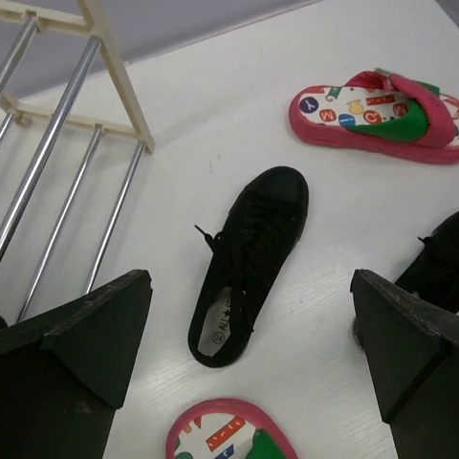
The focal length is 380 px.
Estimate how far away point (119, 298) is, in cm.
11.8
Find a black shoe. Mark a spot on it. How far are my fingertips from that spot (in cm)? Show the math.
Where the fingertips would meet: at (250, 275), depth ≈ 14.9 cm
Black shoe: at (261, 231), depth ≈ 40.8 cm
Ahead = object depth - fingertip depth = 40.8 - 14.9 = 25.9 cm
Right of the fingertips ≈ 0.1 cm
Down from the fingertips ≈ -2.0 cm
Total distance = √(ahead² + right² + down²) = √(25.9² + 0.1² + (-2.0)²) = 26.0 cm
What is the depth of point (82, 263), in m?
0.443
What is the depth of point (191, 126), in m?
0.513
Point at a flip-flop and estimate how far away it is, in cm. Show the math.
Location: (372, 105)
Edges: (379, 151), (392, 73)
Span in the image = √((392 - 379)² + (151 - 73)²) = 79 px
True span ≈ 9.6 cm
Distance from the camera = focal length × true span / span in the image = 380 × 9.6 / 79 = 46.2 cm
